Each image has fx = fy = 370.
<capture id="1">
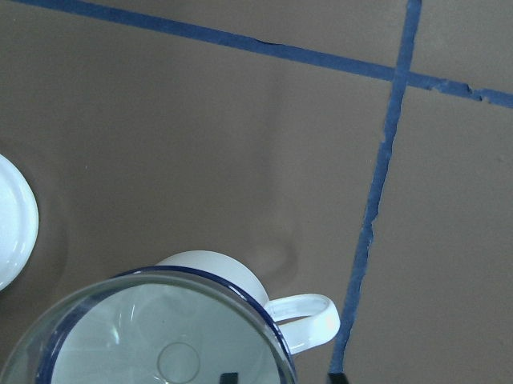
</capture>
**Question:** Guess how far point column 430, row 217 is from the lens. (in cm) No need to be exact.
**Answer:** 25 centimetres.

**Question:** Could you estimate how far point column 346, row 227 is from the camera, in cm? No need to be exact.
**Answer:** 25 centimetres.

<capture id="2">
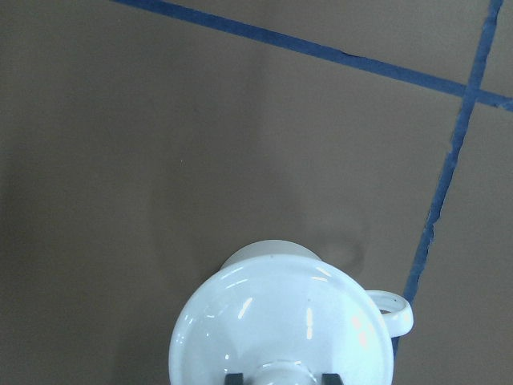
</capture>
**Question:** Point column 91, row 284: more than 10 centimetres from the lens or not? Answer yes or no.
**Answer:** Yes.

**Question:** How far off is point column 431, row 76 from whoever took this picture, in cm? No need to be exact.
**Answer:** 28 centimetres.

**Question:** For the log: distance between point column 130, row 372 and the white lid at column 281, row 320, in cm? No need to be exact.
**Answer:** 18 centimetres.

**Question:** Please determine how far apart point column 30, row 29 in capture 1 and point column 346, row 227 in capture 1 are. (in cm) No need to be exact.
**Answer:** 25 centimetres.

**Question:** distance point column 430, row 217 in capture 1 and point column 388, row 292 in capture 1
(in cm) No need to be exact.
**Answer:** 6 centimetres.

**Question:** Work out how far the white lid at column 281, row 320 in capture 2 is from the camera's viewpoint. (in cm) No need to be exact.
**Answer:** 17 centimetres.

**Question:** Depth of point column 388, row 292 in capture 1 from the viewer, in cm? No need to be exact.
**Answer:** 25 centimetres.

